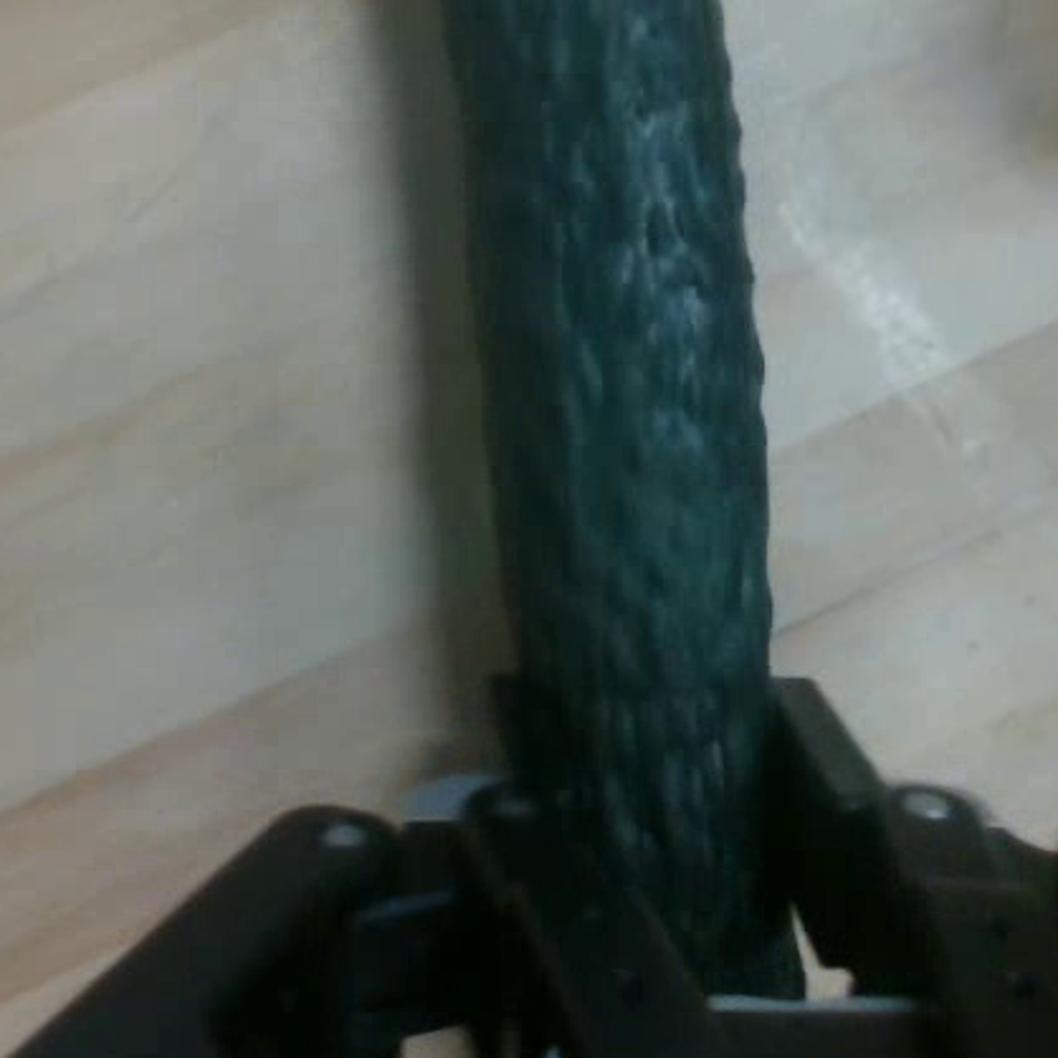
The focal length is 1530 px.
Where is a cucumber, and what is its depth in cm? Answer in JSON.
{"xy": [616, 383], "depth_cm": 16.6}
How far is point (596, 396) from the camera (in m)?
0.17
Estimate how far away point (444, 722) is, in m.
0.22
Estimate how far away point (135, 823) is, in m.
0.22
